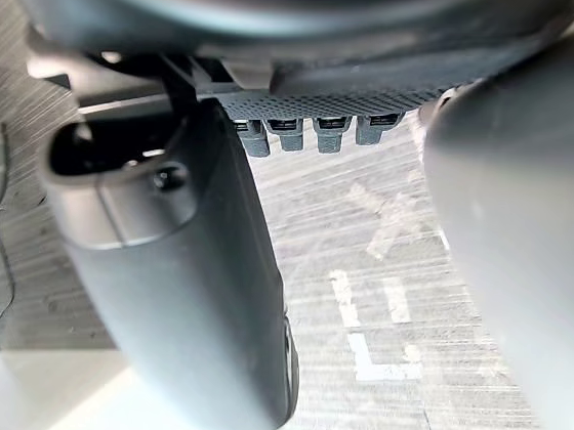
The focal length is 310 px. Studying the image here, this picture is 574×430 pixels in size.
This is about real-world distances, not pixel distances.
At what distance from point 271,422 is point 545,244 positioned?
3.60 inches

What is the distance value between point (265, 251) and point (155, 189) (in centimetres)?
3.3

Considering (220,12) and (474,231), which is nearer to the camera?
(220,12)

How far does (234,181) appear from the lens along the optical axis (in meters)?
0.064

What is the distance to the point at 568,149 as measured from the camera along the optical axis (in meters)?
0.075

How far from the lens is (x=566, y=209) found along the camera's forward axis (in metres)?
0.077

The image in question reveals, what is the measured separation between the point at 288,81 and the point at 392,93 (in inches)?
1.05

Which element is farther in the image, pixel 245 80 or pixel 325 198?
pixel 325 198

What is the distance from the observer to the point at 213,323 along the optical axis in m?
0.065

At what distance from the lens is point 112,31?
4.7 centimetres

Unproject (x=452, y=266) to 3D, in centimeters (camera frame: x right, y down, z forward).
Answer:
(32.1, 10.1, 58.2)

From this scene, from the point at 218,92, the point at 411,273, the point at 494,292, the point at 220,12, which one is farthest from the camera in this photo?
the point at 411,273

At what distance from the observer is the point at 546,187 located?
0.263ft

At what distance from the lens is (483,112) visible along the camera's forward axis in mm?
95

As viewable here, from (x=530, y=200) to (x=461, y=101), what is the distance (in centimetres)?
4.2

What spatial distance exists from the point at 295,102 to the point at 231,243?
0.041 m

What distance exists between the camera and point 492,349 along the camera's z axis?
0.588m

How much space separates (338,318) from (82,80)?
2.518ft

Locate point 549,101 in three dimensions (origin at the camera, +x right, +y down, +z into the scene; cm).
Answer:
(7.1, -3.0, 7.8)

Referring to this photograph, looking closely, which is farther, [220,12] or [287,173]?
[287,173]

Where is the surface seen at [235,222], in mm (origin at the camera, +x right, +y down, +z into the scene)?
(-10, 2, 63)

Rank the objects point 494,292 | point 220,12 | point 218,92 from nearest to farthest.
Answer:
point 220,12 → point 218,92 → point 494,292

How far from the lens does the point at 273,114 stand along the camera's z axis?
90 millimetres
